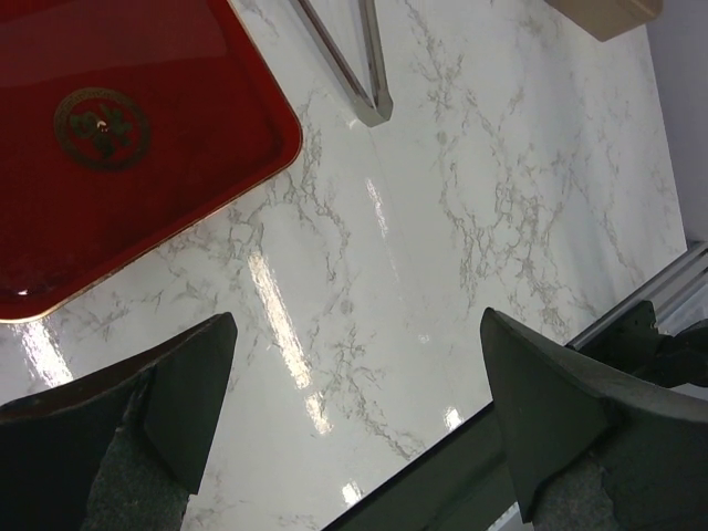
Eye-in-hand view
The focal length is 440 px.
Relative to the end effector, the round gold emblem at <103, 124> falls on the left.
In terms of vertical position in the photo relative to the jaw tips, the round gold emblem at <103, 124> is further up.
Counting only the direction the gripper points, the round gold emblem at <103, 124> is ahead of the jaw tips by 0.174m.
